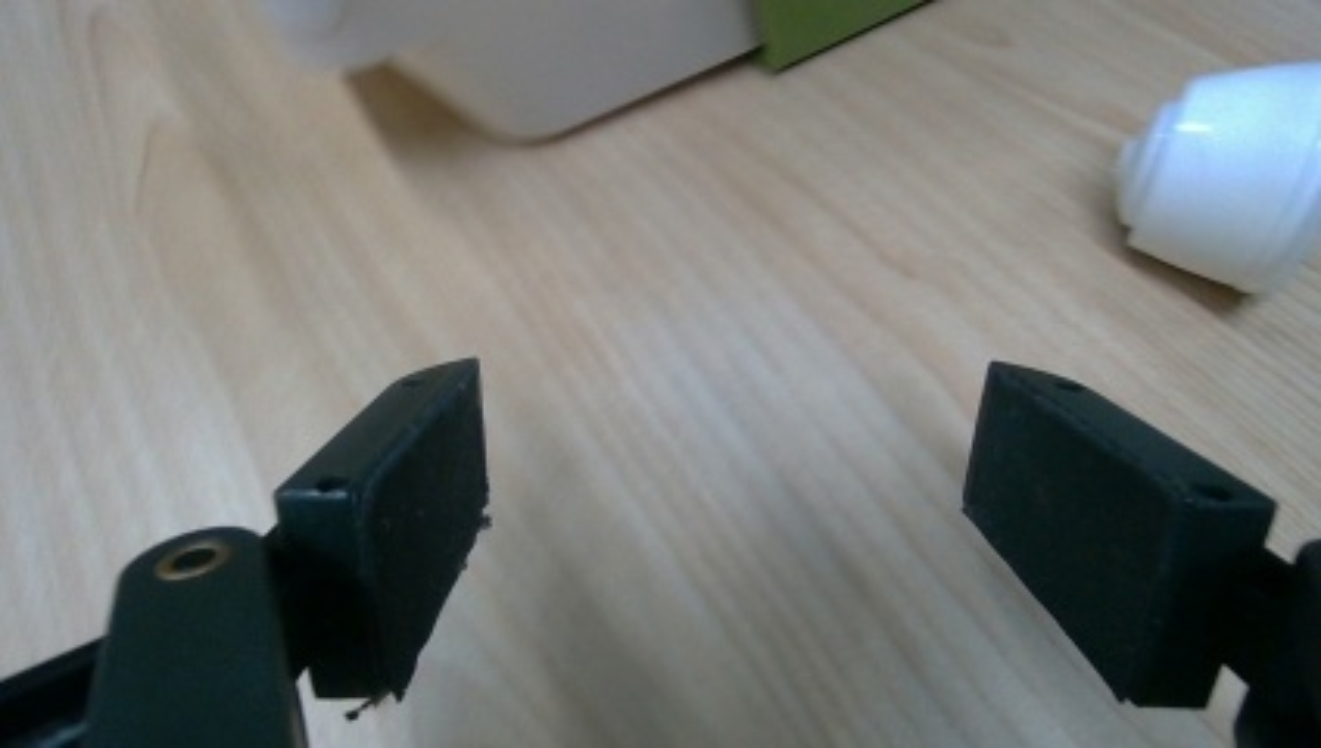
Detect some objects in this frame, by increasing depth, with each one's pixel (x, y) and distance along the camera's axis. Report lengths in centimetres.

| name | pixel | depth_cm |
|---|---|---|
| white plastic container | [1225, 179] | 14.0 |
| white plastic container | [521, 70] | 15.3 |

